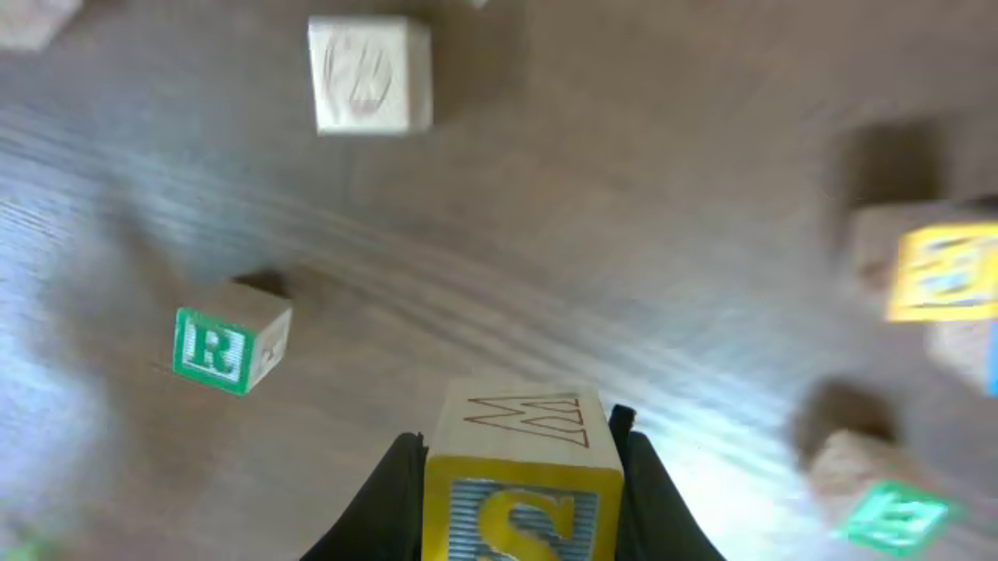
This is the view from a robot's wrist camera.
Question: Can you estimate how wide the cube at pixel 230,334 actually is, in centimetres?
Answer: Around 4.2 centimetres.

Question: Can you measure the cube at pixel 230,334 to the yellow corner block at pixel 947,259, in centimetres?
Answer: Around 23.7 centimetres.

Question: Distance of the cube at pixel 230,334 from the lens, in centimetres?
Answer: Around 18.6 centimetres.

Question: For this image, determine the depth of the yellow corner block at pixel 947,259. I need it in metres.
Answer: Around 0.149 metres.

